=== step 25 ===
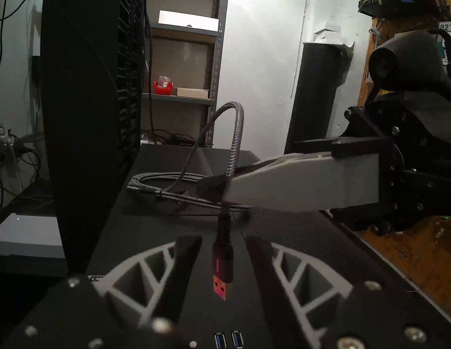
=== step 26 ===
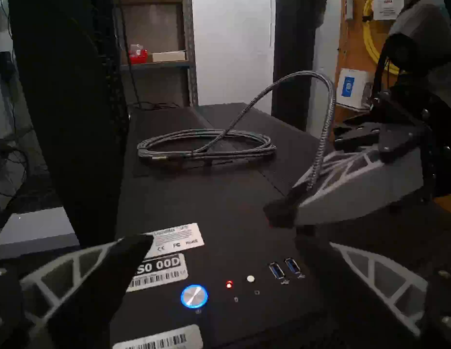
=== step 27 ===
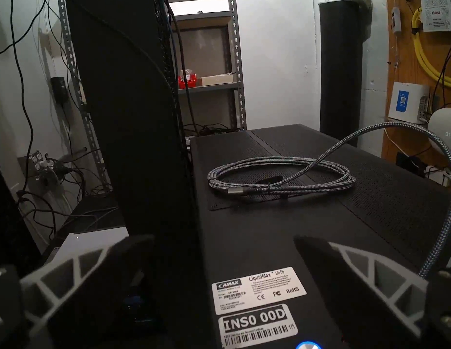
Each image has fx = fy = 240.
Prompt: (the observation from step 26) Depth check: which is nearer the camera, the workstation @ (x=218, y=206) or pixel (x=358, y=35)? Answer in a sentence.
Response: Pretty sure it's the workstation @ (x=218, y=206).

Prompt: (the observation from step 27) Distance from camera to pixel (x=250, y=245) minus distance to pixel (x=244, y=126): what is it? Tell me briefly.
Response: Estimated -126.6 cm.

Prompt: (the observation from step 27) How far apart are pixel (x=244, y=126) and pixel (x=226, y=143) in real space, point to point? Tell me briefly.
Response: Approximately 95.6 cm.

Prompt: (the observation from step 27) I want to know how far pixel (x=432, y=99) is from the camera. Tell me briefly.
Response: About 98.5 cm.

